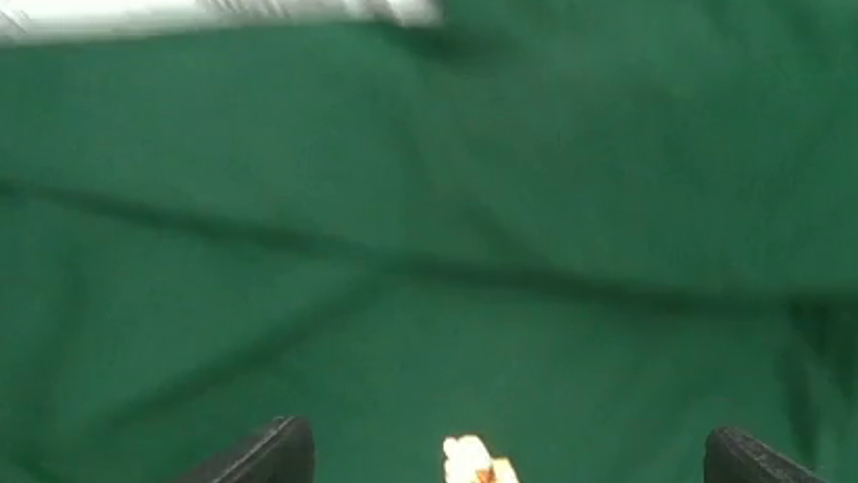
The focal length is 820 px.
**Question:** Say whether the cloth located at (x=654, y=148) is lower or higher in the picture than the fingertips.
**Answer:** higher

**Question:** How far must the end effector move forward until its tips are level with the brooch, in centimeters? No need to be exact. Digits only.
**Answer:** 8

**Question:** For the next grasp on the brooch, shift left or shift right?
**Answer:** left

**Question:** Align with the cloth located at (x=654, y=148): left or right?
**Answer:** right

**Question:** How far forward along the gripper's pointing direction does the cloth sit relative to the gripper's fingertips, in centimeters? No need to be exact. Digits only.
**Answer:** 15

